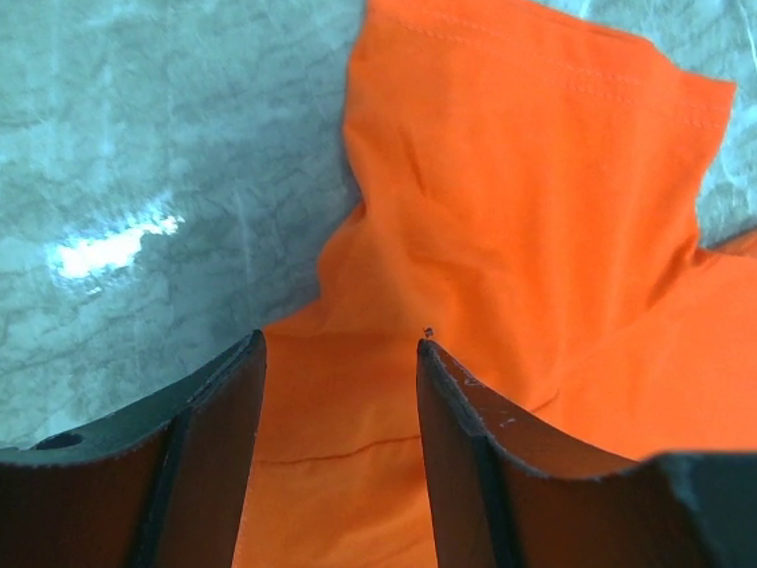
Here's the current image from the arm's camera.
What is the projected distance from the fingertips to the orange cloth located at (530, 149) along the approach direction? approximately 3.1 inches
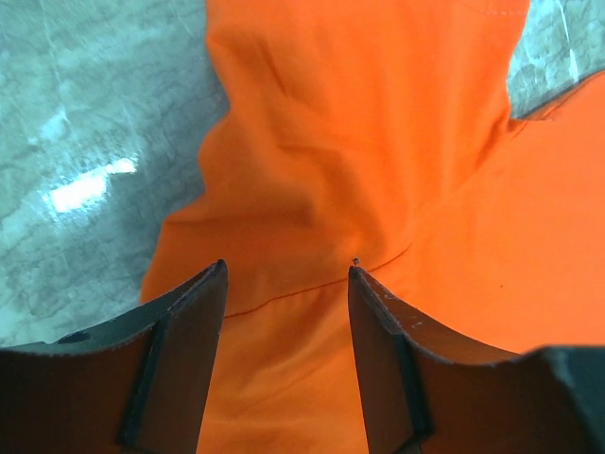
What is the projected distance from the fingertips to the orange cloth located at (366, 142) along the approach direction? approximately 2.3 inches
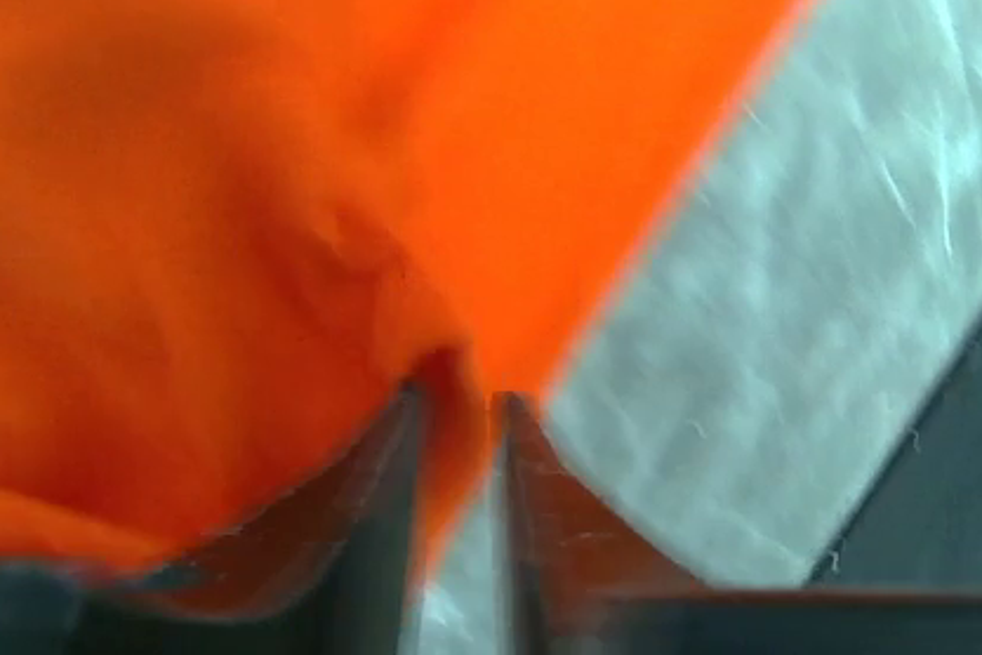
What is the projected distance from the fingertips to the orange cloth located at (210, 78) along the approach direction? approximately 1.9 inches
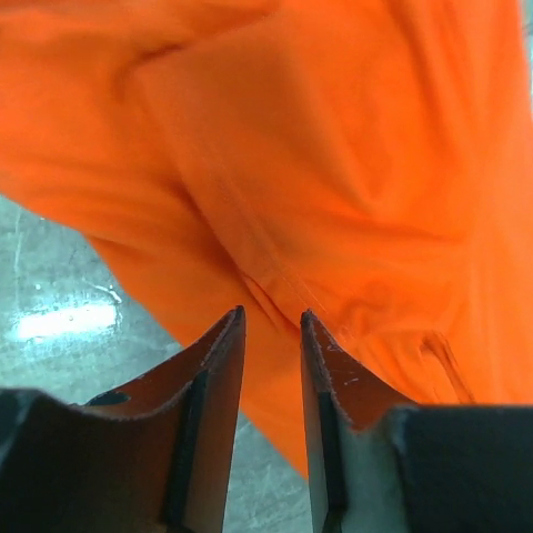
What is the projected distance from the fingertips to the orange cloth located at (282, 158) along the approach direction? approximately 3.1 inches
